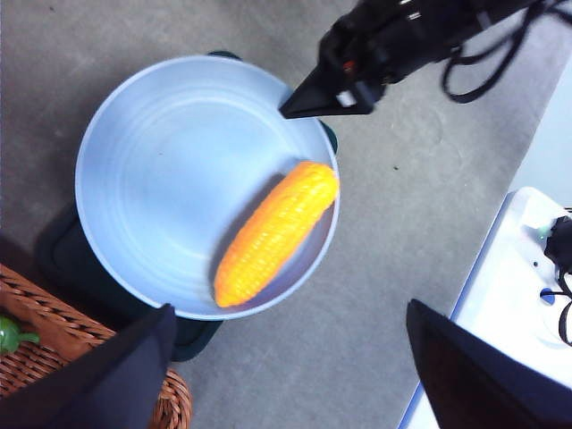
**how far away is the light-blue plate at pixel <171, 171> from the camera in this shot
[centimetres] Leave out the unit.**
36.7

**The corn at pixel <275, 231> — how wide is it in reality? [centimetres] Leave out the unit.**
5.0

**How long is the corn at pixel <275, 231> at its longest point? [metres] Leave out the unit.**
0.153

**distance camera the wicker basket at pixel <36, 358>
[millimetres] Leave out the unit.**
318

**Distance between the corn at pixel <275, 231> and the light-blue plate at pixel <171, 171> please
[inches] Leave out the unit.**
4.4

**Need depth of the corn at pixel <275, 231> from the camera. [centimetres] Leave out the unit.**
34.0

